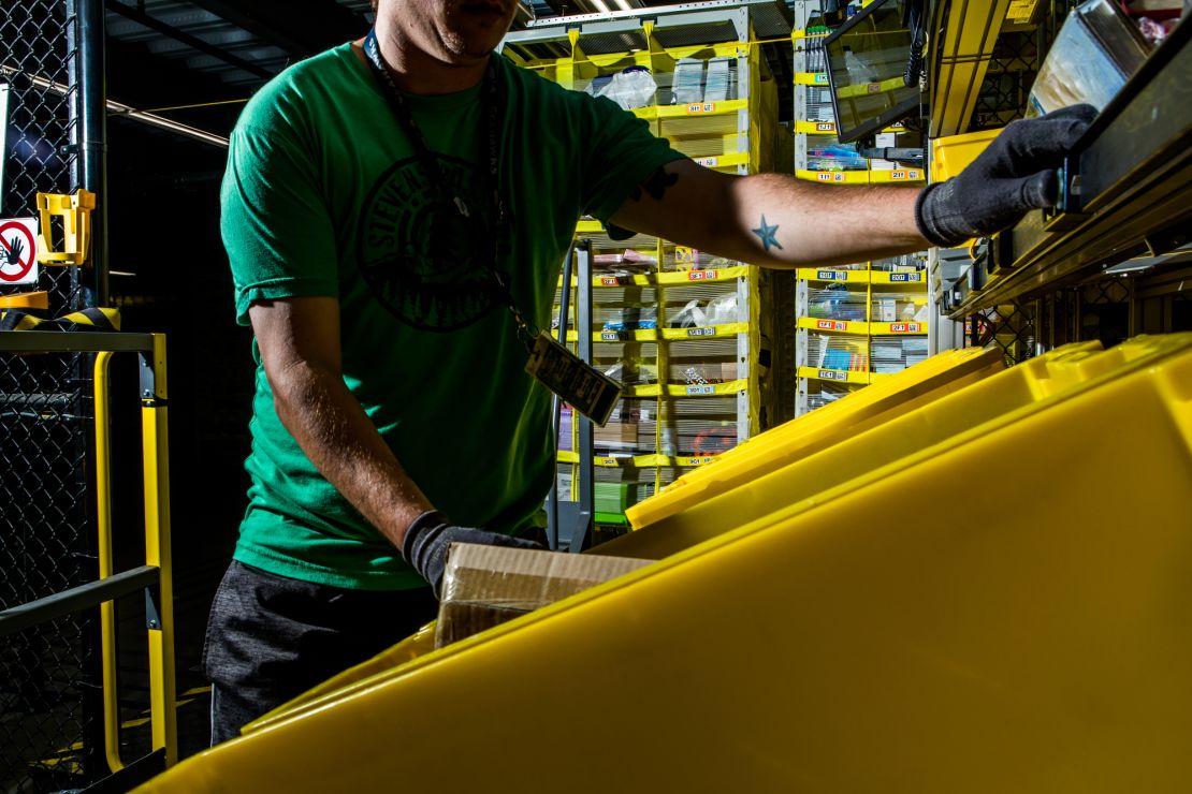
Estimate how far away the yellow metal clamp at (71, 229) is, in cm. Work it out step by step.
Opposite edges: (78, 189), (77, 266)
True size ≈ 25.3 cm
Size in the image = √((78 − 77)² + (266 − 189)²) = 77 px
Focal length ≈ 880 px
Distance from the camera = focal length × true size ÷ size in the image = 880 × 25.3 ÷ 77 = 289.1 cm
